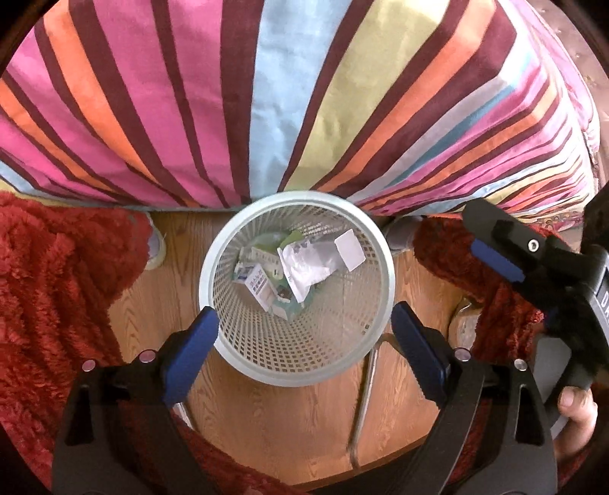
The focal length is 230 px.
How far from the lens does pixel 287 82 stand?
89 mm

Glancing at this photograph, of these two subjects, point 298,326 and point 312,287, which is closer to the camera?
point 298,326

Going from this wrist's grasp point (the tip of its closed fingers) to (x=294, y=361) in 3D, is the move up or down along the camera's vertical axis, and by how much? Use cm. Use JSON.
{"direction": "down", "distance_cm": 13.0}

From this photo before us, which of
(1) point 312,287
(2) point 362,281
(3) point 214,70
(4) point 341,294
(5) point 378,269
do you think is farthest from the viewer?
(1) point 312,287

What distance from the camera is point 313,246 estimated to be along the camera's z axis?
372 millimetres

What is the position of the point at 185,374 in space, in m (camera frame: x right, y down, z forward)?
(-0.046, 0.049, 0.073)

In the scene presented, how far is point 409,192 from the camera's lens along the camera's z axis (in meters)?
0.253

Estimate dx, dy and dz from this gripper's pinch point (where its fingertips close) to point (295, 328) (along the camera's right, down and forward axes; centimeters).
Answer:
(-1.6, 11.3, 28.2)

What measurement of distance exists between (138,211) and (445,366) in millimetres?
347

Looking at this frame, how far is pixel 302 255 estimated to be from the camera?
0.366m

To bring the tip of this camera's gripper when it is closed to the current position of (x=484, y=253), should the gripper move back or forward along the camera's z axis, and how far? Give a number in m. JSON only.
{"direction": "forward", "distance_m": 0.028}

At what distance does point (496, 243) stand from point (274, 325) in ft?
1.269

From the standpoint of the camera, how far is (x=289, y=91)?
9.5cm

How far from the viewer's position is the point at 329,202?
0.895 ft

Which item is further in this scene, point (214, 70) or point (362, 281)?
point (362, 281)

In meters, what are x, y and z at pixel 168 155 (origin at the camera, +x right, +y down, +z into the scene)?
(-0.094, -0.063, 0.133)

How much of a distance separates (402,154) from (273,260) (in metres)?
0.275

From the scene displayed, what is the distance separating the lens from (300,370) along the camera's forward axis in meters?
0.295

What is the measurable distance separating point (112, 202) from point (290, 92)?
232 mm

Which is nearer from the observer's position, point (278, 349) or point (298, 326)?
point (278, 349)

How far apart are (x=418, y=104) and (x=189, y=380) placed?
0.176 m

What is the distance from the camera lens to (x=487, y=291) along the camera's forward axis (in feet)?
0.840

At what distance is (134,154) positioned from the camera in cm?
11.7

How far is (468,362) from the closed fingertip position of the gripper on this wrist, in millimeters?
92

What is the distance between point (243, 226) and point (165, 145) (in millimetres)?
147

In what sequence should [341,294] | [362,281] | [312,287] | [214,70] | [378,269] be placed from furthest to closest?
[312,287] > [341,294] > [362,281] > [378,269] > [214,70]

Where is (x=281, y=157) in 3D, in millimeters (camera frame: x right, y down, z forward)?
(-17, -65, 159)
